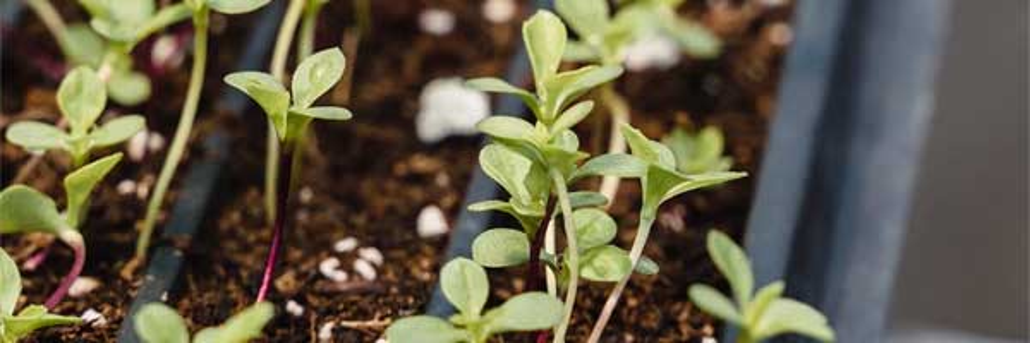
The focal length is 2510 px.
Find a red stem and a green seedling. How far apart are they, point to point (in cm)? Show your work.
Red stem: at (278, 220), depth ≈ 30.9 cm
Green seedling: at (290, 122), depth ≈ 29.6 cm
Difference across the image ≈ 1.2 cm
Depth difference = 30.9 − 29.6 = 1.3 cm
Straight-line distance = √(difference across the image² + depth difference²) = √(1.2² + 1.3²) = 1.8 cm
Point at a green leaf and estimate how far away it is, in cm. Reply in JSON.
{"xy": [524, 312], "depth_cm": 27.4}
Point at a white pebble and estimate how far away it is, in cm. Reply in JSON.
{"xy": [448, 110], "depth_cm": 37.9}
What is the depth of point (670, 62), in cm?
40.0
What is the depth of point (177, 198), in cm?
34.8
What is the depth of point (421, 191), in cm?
36.3
